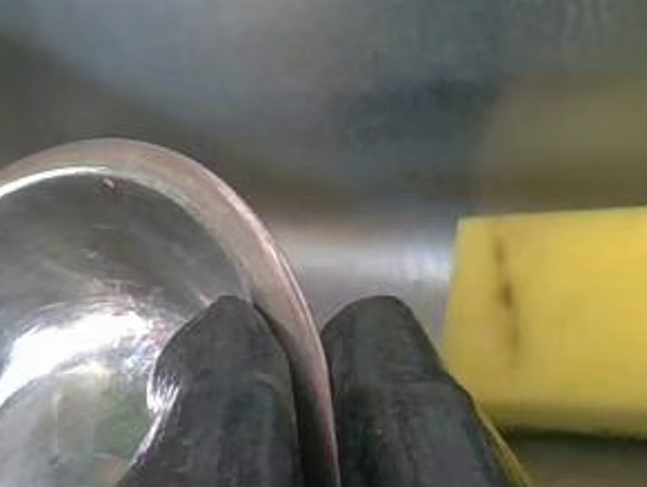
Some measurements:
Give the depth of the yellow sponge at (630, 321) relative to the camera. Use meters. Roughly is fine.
The camera is 0.25 meters from the yellow sponge at (630, 321).
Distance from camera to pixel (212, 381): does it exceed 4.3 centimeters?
yes
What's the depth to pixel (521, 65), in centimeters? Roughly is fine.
Roughly 25 centimeters from the viewpoint.
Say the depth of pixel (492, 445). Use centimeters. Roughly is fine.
The depth is 7 centimeters.
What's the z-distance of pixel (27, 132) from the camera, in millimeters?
Close to 318 millimeters.
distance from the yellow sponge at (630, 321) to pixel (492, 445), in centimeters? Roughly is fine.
Roughly 19 centimeters.
